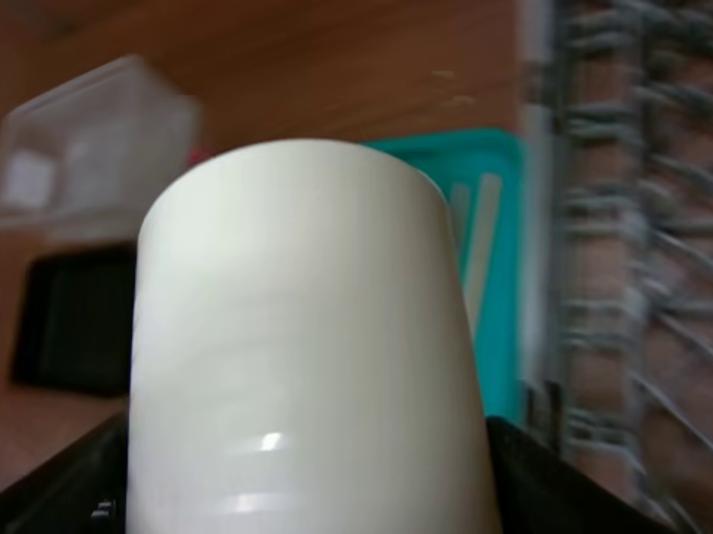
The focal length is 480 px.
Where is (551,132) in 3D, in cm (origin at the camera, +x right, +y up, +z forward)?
(11.4, 8.0, 29.7)

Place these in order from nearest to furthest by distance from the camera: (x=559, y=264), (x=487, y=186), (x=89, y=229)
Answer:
(x=559, y=264), (x=487, y=186), (x=89, y=229)

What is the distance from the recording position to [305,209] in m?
0.079

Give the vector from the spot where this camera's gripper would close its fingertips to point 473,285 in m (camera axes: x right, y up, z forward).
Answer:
(0.100, 0.020, 0.294)

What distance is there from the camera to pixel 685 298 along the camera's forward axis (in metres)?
0.318

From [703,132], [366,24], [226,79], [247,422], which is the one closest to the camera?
[247,422]

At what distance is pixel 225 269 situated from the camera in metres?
0.076

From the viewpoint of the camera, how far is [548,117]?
29.3cm

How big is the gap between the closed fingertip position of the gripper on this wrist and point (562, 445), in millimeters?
286

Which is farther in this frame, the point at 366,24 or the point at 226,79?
the point at 226,79

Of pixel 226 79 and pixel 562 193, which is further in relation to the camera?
pixel 226 79

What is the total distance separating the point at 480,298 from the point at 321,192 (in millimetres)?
321

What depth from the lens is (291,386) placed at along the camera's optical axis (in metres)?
0.069

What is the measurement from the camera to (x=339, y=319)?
7.3 centimetres

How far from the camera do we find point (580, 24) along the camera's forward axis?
0.376 meters

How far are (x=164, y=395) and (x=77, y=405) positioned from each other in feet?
2.130

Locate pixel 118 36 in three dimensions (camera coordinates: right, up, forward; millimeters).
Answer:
(-401, 389, 766)

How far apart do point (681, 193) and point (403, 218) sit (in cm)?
31.3

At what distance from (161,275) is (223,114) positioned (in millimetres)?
555

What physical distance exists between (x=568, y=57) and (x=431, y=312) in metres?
0.351

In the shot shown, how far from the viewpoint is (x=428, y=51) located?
0.459m

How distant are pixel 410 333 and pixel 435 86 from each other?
0.414 metres

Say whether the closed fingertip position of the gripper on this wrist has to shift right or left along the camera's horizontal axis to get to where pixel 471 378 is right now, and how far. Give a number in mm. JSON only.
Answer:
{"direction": "right", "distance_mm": 30}

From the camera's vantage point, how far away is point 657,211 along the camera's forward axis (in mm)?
330

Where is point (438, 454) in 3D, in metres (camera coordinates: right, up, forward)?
(0.012, -0.028, 0.073)

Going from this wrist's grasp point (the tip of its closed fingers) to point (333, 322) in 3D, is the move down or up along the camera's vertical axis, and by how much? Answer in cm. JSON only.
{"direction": "up", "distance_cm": 2.6}

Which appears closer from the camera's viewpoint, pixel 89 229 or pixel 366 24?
pixel 366 24
